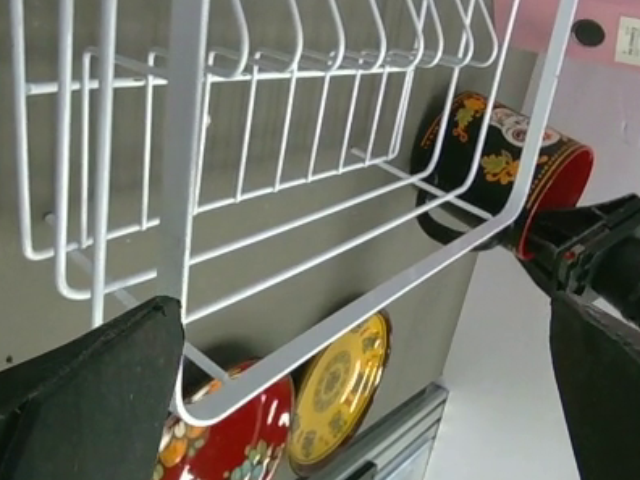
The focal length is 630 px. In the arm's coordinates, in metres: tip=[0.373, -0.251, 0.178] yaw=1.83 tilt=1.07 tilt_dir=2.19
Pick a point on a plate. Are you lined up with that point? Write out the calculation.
Plate: pixel (212, 472)
Where the gripper would land if it went straight down: (49, 190)
Offset right in the picture ≈ 0.073 m
Offset up in the picture ≈ -0.257 m
Picture right, in the arm's axes = (cos(yaw), sin(yaw)) = (cos(1.83), sin(1.83)) = (-0.256, 0.967)
Picture up, in the arm's axes = (-sin(yaw), cos(yaw)) = (-0.967, -0.256)
Move = offset right × picture right + offset up × picture up = 0.073 × (-0.256, 0.967) + (-0.257) × (-0.967, -0.256) = (0.230, 0.136) m
Goal = tip + move = (0.373, -0.251) + (0.230, 0.136) = (0.603, -0.115) m
Distance to move = √(0.230² + 0.136²) = 0.267 m
Lined up (within 0.02 m)? 0.267 ≥ 0.02, so no
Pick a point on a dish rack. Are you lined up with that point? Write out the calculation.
Dish rack: pixel (348, 60)
Where the gripper would land if it went straight down: (49, 190)
Offset right in the picture ≈ 0.228 m
Offset up in the picture ≈ -0.024 m (measured in the arm's xy plane; from this camera angle, the point appears above the landing spot)
Picture right, in the arm's axes = (cos(yaw), sin(yaw)) = (cos(1.83), sin(1.83)) = (-0.256, 0.967)
Picture up, in the arm's axes = (-sin(yaw), cos(yaw)) = (-0.967, -0.256)
Move = offset right × picture right + offset up × picture up = 0.228 × (-0.256, 0.967) + (-0.024) × (-0.967, -0.256) = (-0.035, 0.227) m
Goal = tip + move = (0.373, -0.251) + (-0.035, 0.227) = (0.338, -0.024) m
Distance to move = √((-0.035)² + 0.227²) = 0.230 m
Lined up (within 0.02 m)? 0.230 ≥ 0.02, so no
